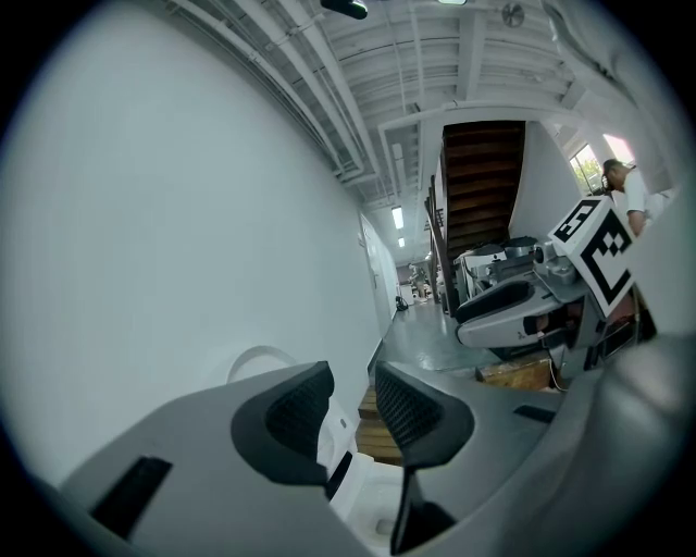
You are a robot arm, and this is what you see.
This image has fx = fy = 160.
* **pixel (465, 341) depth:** 13 cm
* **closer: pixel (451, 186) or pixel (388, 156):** Pixel (388, 156)
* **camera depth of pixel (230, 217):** 51 cm
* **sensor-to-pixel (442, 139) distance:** 148 cm
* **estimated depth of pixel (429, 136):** 146 cm
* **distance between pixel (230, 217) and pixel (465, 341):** 74 cm
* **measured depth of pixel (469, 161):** 165 cm
